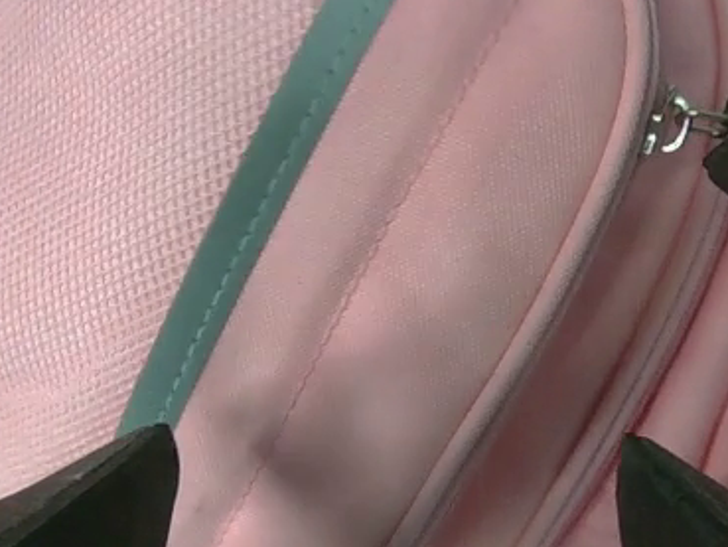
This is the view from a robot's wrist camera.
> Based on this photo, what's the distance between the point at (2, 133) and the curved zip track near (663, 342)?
~14.7 centimetres
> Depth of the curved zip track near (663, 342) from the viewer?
~18.6 centimetres
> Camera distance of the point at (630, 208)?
~17.5 centimetres
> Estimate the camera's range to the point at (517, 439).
~18.7 centimetres
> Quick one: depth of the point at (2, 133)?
~18.1 centimetres
